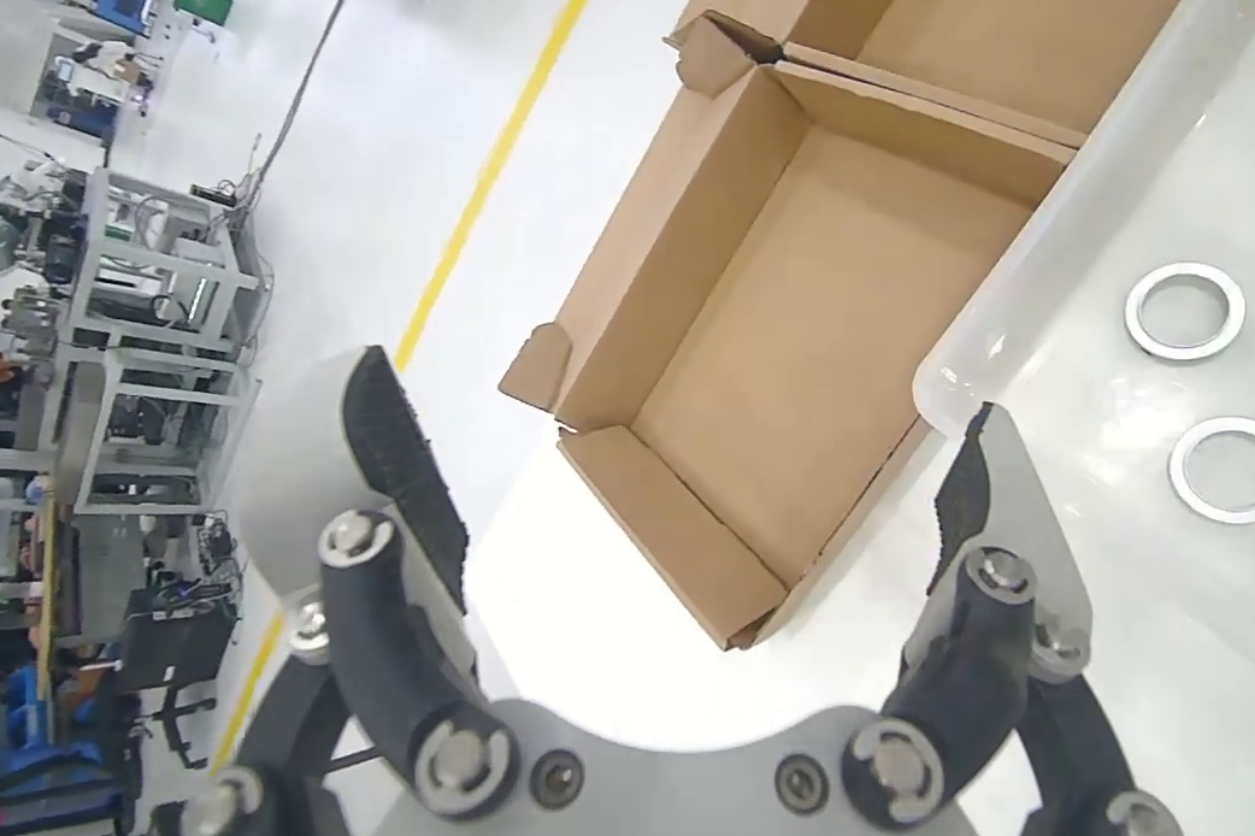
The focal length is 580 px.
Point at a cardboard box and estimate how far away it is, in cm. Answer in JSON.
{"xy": [801, 227], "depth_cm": 42.6}
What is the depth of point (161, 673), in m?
2.760
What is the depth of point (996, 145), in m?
0.292
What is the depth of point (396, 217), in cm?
237.8
